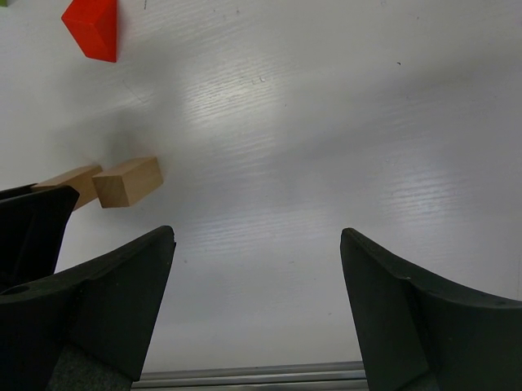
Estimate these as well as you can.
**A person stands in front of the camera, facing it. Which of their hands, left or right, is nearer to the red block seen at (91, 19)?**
Right.

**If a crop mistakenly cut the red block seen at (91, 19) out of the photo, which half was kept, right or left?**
Right.

